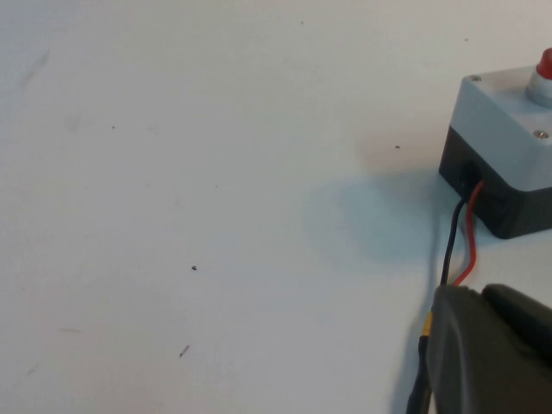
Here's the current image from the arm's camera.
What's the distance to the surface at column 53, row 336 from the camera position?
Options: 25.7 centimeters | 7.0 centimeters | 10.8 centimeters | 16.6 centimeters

25.7 centimeters

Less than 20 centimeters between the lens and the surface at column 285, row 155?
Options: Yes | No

No

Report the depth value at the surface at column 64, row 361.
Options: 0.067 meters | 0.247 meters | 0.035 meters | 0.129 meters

0.247 meters

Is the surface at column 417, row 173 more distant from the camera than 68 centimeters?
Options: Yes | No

No

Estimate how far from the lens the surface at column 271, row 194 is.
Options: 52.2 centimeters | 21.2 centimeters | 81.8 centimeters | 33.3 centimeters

33.3 centimeters

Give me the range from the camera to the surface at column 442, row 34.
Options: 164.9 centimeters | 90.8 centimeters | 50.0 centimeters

50.0 centimeters

